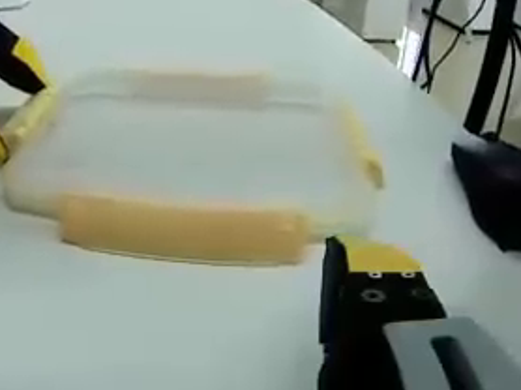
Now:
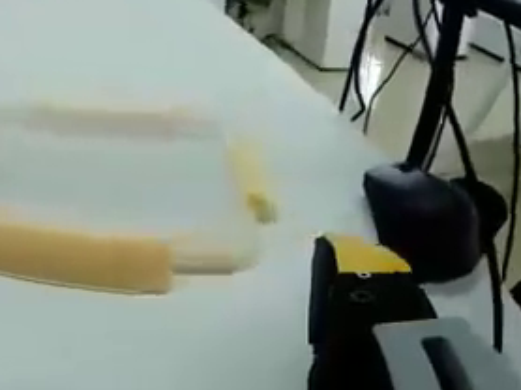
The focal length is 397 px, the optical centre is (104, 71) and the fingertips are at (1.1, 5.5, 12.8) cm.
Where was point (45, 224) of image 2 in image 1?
[161, 197]
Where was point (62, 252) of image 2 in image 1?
[187, 227]
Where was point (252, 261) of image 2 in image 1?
[371, 227]
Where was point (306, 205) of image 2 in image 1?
[398, 174]
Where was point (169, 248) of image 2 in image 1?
[302, 216]
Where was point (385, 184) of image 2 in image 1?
[472, 153]
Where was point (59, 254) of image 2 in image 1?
[183, 229]
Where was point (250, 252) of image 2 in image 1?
[369, 218]
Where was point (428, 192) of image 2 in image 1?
[512, 161]
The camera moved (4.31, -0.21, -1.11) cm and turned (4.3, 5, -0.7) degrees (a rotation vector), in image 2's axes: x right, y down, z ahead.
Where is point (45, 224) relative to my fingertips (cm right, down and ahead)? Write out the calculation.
Same point in image 1: (161, 197)
Lens distortion: too large to triangulate
Depth by eye ≈ 19.6 cm
Right of the camera ≈ -3.1 cm
Down from the camera ≈ 8.1 cm
Offset = (right, down, depth) - fingertips = (-3.1, 8.1, 19.6) - (1.1, 5.5, 12.8) = (-4.2, 2.6, 6.8) cm
Is that point where the fingertips would close? no
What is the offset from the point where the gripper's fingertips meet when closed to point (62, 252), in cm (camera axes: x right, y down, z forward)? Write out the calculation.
Same point in image 1: (187, 227)
Lens distortion: too large to triangulate
Depth by eye ≈ 17.2 cm
Right of the camera ≈ -2.0 cm
Down from the camera ≈ 8.5 cm
Offset = (right, down, depth) - fingertips = (-2.0, 8.5, 17.2) - (1.1, 5.5, 12.8) = (-3.1, 3.0, 4.4) cm
Is that point where the fingertips would close? no
